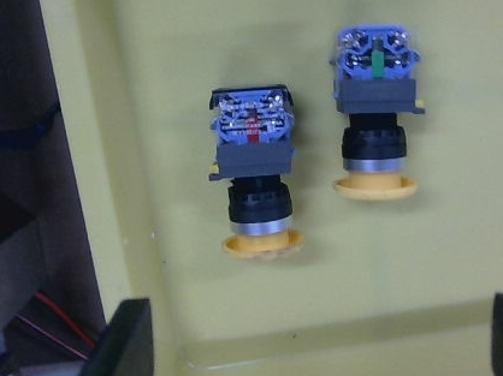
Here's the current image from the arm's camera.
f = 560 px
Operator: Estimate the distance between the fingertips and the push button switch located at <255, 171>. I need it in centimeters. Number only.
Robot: 9.1
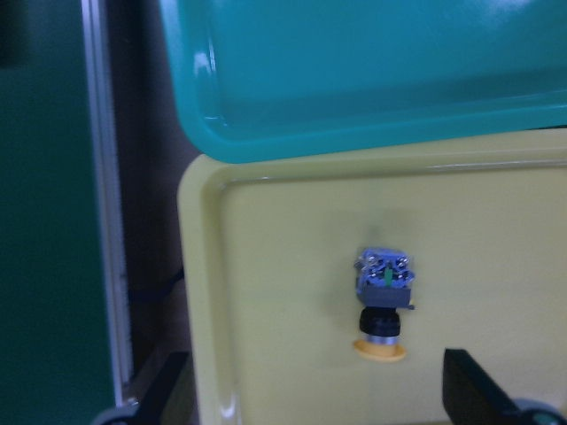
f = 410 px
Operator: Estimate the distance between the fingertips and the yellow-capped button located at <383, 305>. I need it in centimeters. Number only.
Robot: 12.8
